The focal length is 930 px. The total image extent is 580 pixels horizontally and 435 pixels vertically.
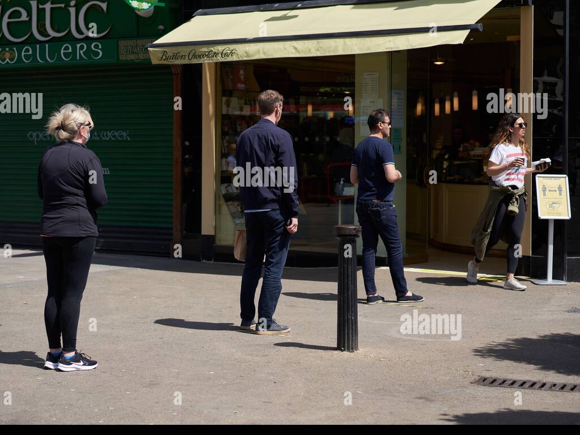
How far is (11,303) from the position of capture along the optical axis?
9444 millimetres

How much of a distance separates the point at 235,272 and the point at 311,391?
19.4 feet

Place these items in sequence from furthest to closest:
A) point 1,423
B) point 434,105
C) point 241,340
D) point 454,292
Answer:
point 434,105 > point 454,292 > point 241,340 > point 1,423

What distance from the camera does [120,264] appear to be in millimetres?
12661

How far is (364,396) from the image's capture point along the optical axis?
5.90m

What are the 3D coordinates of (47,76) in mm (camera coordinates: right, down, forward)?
(-3772, -2194, 14386)

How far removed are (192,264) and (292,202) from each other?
16.7 feet

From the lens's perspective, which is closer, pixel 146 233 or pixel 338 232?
pixel 338 232

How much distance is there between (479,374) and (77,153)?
3206mm

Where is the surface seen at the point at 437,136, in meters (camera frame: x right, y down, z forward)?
(2.33, -1.27, 14.79)

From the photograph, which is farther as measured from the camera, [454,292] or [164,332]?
[454,292]

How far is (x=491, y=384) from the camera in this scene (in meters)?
6.30

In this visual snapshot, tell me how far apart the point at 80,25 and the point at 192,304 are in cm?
598

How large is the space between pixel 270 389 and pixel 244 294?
1996 mm

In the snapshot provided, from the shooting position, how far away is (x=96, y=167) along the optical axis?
21.4 ft

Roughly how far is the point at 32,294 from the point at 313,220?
12.9 feet

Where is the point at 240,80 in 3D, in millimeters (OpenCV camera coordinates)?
(-675, -1878, 12742)

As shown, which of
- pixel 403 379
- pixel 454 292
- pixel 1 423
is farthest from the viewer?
pixel 454 292

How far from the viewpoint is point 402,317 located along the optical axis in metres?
8.66

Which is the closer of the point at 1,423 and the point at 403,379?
the point at 1,423

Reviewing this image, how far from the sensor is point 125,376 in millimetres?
6408

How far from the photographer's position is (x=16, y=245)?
14.8 metres
